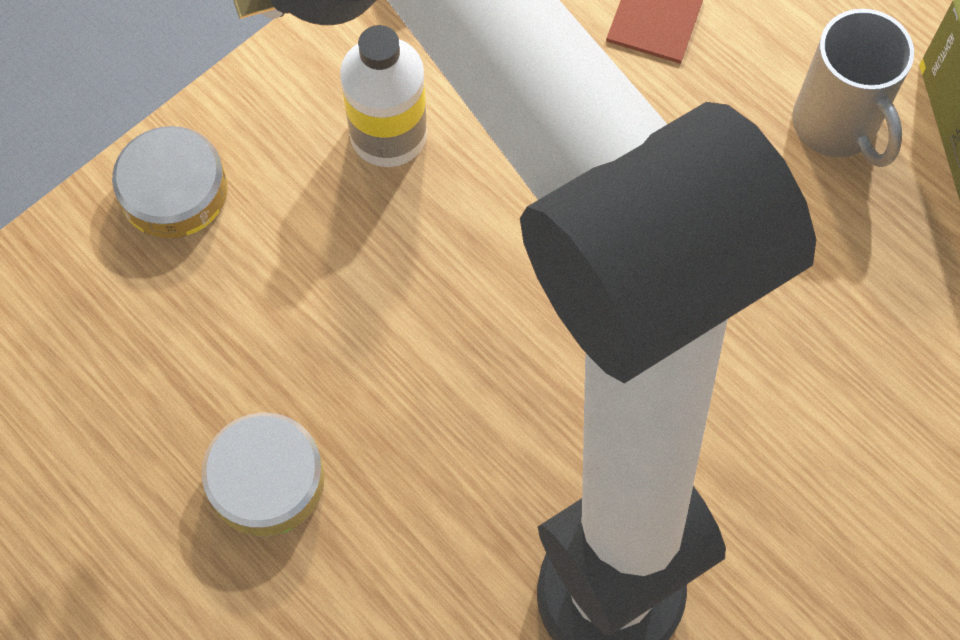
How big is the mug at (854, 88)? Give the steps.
Physical size ≈ 11.9 cm
Edges: (840, 156), (872, 10)
Size in pixels = √((872 - 840)² + (156 - 10)²) = 149 px
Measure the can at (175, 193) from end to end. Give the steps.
Physical size ≈ 8.8 cm
Edges: (145, 132), (195, 232)
Size in pixels = √((195 - 145)² + (232 - 132)²) = 112 px
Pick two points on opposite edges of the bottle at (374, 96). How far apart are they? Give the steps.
Physical size ≈ 6.1 cm
Edges: (344, 101), (424, 90)
Size in pixels = √((424 - 344)² + (101 - 90)²) = 81 px
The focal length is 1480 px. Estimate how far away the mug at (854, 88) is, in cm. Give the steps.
Distance from the camera = focal length × physical size / size in pixels = 1480 × 11.9 / 149 = 118.2 cm
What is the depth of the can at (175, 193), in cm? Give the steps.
Distance from the camera = focal length × physical size / size in pixels = 1480 × 8.8 / 112 = 116.3 cm
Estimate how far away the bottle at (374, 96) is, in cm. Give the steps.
Distance from the camera = focal length × physical size / size in pixels = 1480 × 6.1 / 81 = 111.5 cm
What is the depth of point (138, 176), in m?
1.137
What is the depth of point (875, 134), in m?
1.176
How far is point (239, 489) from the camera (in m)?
1.043
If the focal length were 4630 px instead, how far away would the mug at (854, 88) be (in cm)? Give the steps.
Distance from the camera = focal length × physical size / size in pixels = 4630 × 11.9 / 149 = 369.8 cm
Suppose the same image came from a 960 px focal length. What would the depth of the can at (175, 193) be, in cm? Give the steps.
Distance from the camera = focal length × physical size / size in pixels = 960 × 8.8 / 112 = 75.4 cm
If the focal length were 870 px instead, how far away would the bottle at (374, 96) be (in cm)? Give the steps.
Distance from the camera = focal length × physical size / size in pixels = 870 × 6.1 / 81 = 65.5 cm
